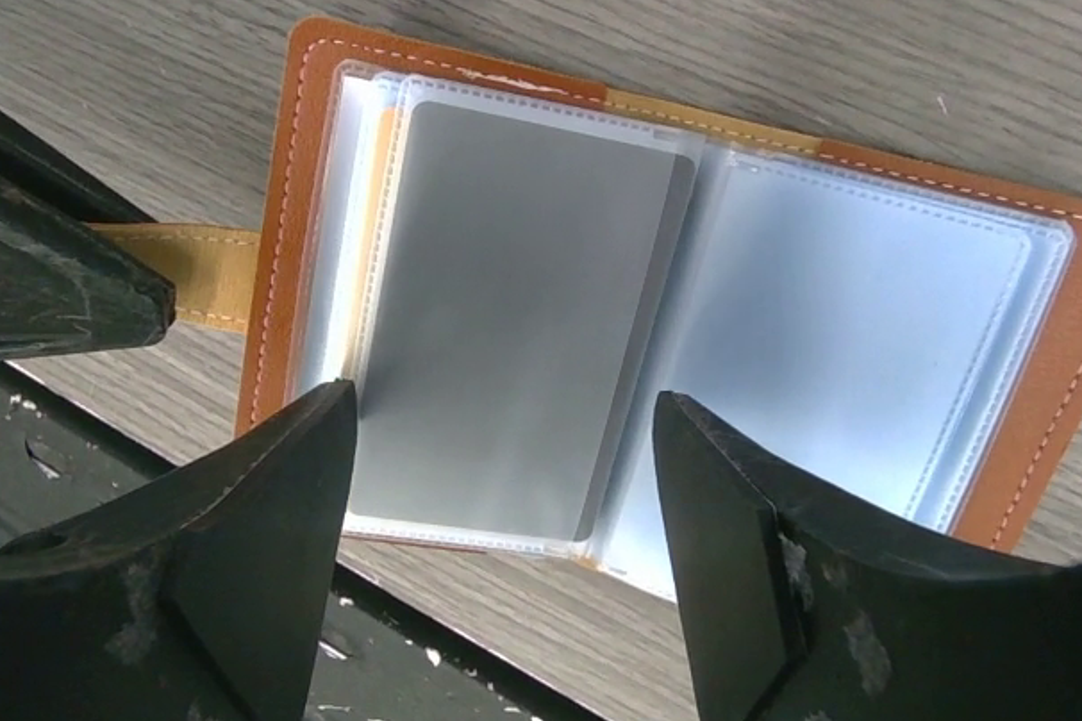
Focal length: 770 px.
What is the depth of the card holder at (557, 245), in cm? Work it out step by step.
Actual span ≈ 15.0 cm
Edges: (258, 257), (1063, 447)
Span in the image = √((1063 - 258)² + (447 - 257)²) = 827 px
Depth = focal length · actual span / span in the image = 770 · 15.0 / 827 = 14.0 cm
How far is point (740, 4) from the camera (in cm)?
14.4
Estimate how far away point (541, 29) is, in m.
0.16
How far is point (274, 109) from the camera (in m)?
0.18
